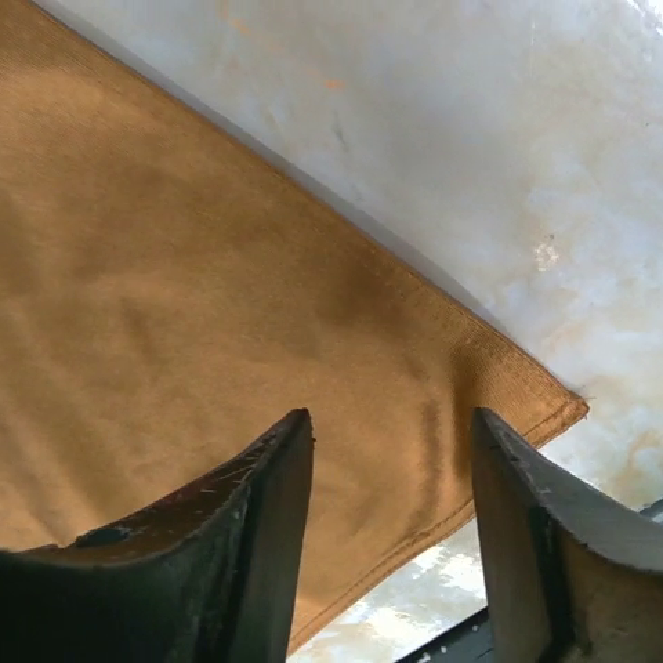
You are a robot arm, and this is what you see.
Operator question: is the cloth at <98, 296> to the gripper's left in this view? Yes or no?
yes

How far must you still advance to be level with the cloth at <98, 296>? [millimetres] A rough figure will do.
approximately 32 mm

